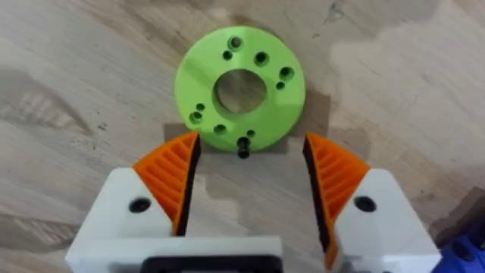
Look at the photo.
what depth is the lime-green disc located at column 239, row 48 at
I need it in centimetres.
It's roughly 17 centimetres from the lens.
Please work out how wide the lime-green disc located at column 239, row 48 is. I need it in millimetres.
Close to 86 millimetres.
